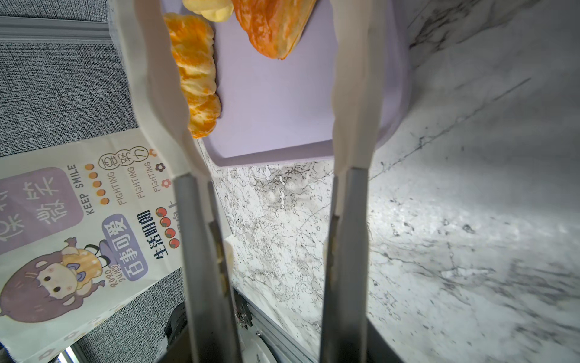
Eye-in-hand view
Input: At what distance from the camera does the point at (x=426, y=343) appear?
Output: 5.8 in
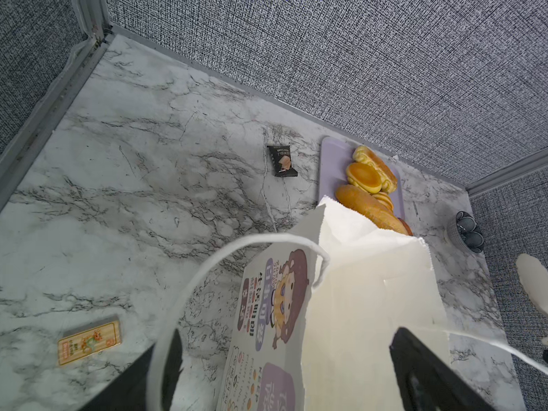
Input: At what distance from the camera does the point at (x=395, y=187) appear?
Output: 23.2 in
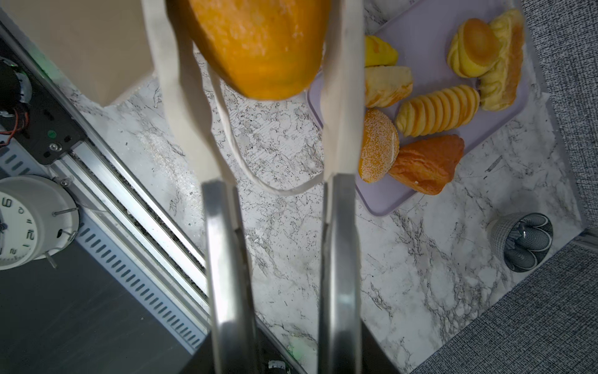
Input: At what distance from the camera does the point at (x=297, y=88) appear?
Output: 3.1 in
